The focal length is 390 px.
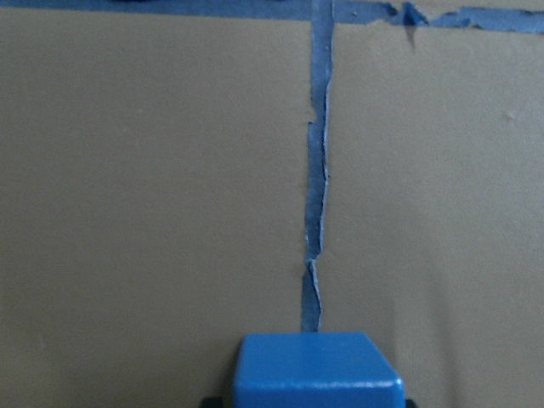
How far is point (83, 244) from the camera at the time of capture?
0.522 feet

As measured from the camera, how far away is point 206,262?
16.0cm

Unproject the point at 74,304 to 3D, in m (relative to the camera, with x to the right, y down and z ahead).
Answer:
(-0.080, 0.041, 0.159)

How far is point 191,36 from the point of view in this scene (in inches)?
6.39

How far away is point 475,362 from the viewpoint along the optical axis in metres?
0.162

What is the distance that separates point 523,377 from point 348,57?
0.152 m

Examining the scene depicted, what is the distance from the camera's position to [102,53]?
16.1cm

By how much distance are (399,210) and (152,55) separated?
120 millimetres

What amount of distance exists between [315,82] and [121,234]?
10.1cm

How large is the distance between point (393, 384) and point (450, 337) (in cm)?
6.3

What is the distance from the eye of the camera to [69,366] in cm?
15.8

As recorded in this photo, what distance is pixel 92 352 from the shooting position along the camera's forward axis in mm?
158

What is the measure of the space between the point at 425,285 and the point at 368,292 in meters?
0.024

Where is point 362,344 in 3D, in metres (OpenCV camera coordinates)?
(0.033, 0.052, 0.144)

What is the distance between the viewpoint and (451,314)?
0.532 ft

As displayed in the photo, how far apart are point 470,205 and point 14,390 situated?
0.659 ft

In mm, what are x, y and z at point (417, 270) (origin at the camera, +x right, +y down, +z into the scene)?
(60, 28, 162)

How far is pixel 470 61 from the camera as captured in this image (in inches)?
6.48
